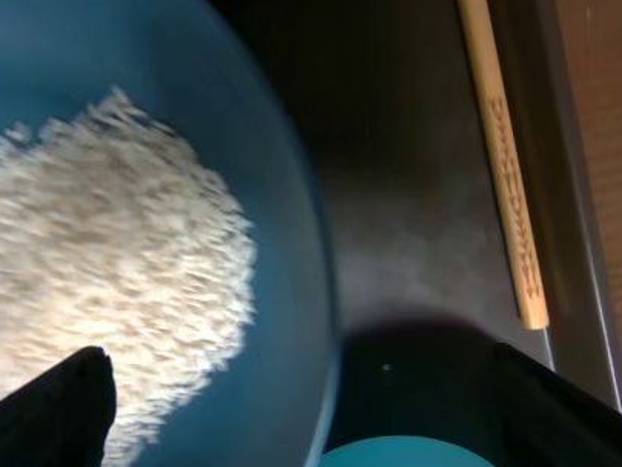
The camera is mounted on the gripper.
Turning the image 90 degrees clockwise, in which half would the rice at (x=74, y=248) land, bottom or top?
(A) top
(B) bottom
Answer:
(A)
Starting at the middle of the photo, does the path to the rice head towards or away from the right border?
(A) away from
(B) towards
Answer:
(A)
